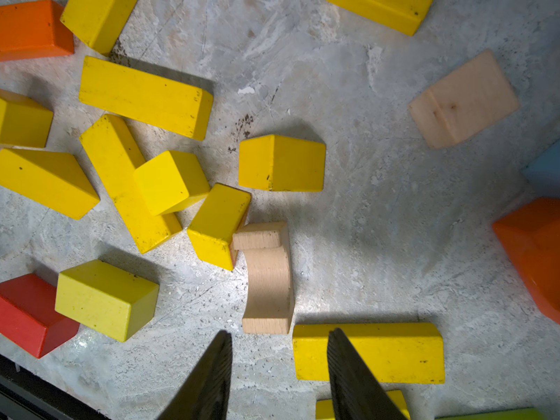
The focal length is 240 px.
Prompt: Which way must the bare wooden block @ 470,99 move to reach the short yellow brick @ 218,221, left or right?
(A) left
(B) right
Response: (A)

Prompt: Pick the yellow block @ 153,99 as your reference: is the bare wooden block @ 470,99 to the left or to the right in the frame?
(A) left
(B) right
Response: (B)

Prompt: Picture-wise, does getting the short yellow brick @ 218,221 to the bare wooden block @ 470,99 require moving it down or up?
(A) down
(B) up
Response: (B)

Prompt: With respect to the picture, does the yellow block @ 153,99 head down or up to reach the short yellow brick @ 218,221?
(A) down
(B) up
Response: (A)

